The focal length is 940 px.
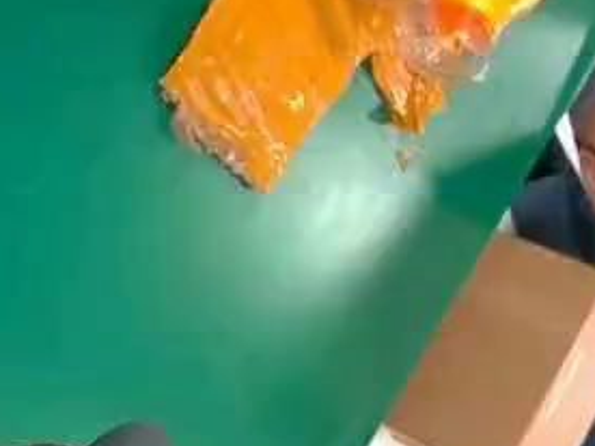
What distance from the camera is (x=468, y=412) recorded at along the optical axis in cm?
78.3

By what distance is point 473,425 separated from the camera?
777 millimetres

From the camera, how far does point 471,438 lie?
0.773 meters

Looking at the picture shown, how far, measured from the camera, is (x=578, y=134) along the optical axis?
958 mm

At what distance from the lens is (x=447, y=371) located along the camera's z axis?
2.644 feet
